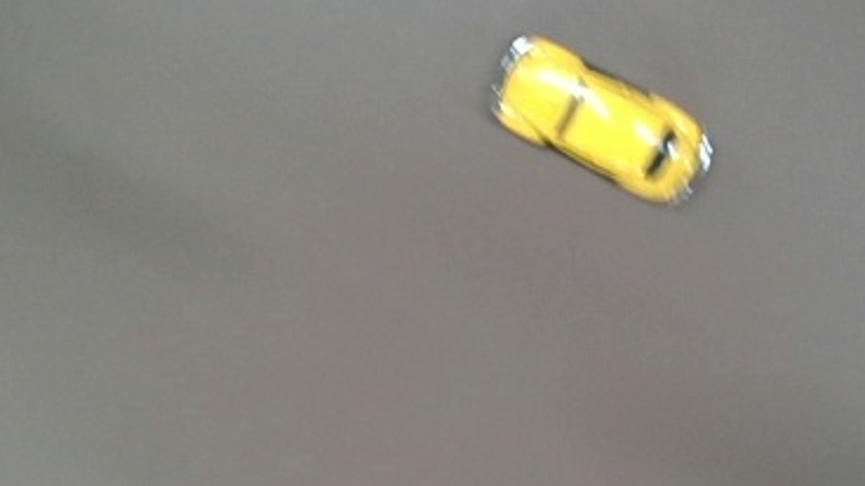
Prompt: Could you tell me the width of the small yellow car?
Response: 0.045m.

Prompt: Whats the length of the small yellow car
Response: 0.115m.

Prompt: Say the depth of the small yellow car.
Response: 0.447m.

